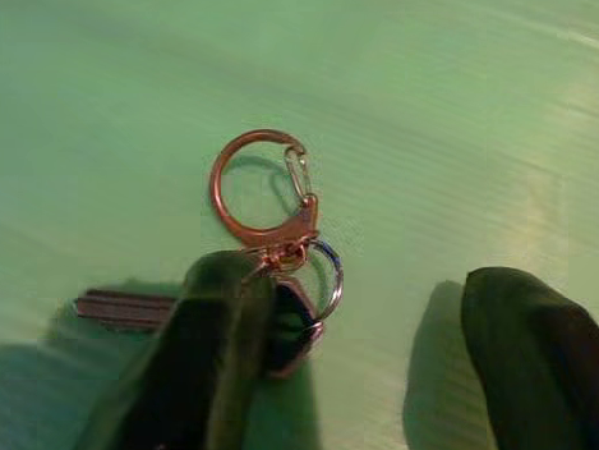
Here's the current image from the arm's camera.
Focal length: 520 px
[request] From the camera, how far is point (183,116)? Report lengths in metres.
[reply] 0.135 metres
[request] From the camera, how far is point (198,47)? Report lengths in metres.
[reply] 0.149 metres
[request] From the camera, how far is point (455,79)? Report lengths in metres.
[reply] 0.146 metres
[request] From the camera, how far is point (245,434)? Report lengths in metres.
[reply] 0.095 metres
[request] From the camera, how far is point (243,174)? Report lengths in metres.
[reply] 0.126 metres
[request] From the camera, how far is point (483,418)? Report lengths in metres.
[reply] 0.098 metres
